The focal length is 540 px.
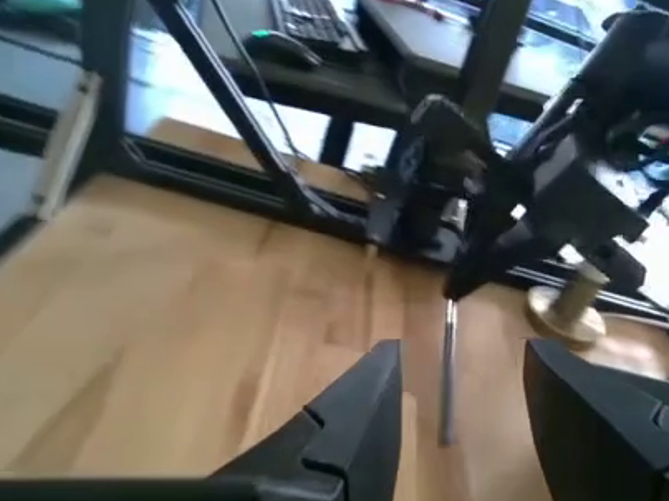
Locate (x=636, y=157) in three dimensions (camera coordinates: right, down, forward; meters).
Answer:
(0.180, -0.056, 0.298)

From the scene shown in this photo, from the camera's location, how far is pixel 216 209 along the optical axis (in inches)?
24.78

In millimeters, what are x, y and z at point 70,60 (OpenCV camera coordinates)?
(-1289, -944, 2913)

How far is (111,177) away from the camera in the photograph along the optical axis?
0.628 meters

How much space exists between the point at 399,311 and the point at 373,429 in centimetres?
49.3

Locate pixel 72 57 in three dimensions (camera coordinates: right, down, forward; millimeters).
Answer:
(-1303, -977, 2962)

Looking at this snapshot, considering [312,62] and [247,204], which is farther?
[312,62]

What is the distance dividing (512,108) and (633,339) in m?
0.525

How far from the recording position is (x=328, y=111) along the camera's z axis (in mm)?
903

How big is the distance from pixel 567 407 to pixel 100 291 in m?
0.463

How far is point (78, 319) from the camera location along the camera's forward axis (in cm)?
44.9

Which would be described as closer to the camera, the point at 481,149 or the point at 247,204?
the point at 481,149

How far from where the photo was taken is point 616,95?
0.942 ft

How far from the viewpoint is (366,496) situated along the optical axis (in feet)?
0.226

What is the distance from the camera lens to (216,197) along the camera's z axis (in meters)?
0.637

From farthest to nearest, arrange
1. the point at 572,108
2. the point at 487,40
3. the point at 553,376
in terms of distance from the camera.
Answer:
the point at 487,40, the point at 572,108, the point at 553,376

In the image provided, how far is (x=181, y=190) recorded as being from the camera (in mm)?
637

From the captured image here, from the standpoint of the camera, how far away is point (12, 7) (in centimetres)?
308.3

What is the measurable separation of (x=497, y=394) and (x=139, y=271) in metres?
0.348

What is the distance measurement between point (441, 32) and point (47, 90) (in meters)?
2.059

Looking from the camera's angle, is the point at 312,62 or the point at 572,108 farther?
the point at 312,62

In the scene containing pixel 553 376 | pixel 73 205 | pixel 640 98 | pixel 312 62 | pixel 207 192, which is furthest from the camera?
pixel 312 62

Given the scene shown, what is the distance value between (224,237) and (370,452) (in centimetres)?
53.4
